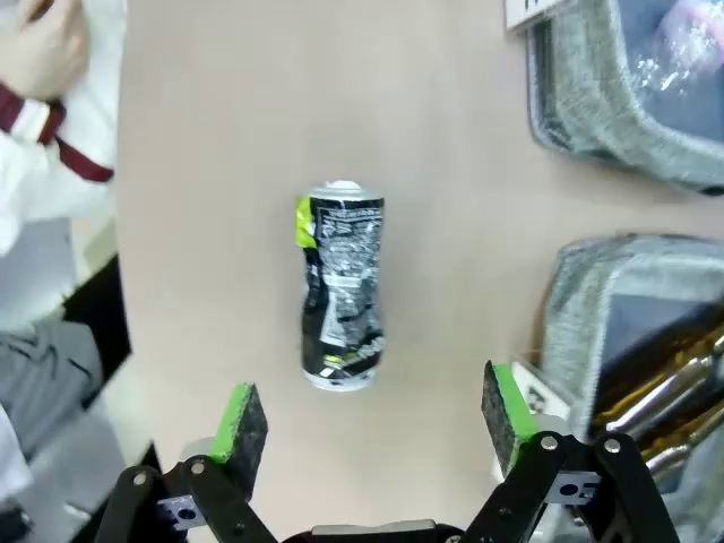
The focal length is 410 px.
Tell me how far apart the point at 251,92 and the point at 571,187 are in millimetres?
248

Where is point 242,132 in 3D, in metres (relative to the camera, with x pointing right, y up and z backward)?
(-0.091, 0.110, -0.290)

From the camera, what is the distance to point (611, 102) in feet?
0.538

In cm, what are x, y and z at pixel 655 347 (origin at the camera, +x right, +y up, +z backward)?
(23.0, -5.5, -26.0)

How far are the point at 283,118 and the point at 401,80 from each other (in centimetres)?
9.0

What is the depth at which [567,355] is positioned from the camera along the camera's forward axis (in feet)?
0.763

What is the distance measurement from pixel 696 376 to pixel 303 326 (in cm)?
29.9

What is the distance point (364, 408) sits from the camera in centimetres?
32.3

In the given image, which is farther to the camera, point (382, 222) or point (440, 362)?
point (440, 362)

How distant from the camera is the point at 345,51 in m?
0.268

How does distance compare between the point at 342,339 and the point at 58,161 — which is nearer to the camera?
the point at 342,339

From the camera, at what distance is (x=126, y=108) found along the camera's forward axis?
11.75 inches

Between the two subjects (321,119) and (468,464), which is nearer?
(321,119)

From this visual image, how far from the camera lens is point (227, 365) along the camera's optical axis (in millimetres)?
332

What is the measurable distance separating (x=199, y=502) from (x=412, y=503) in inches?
12.32

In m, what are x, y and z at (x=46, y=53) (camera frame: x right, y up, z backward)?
(-0.240, 0.170, -0.208)

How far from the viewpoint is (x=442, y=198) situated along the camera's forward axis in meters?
0.281

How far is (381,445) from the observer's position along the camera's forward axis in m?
0.328

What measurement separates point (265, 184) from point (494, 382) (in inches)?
9.01

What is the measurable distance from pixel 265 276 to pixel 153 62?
0.214 m

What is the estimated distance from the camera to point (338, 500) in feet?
1.143
